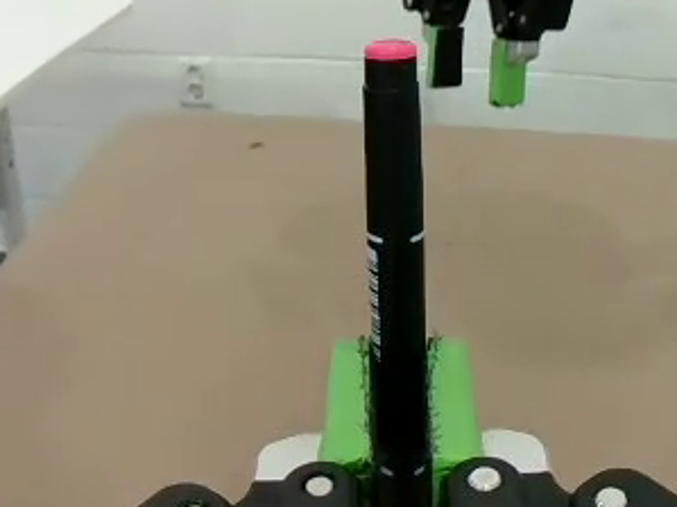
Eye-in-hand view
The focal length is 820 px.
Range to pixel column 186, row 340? 48.1 cm
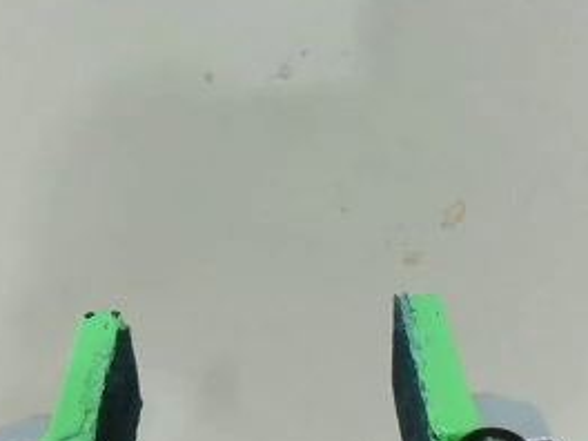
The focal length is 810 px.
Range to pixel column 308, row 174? 29.1 cm
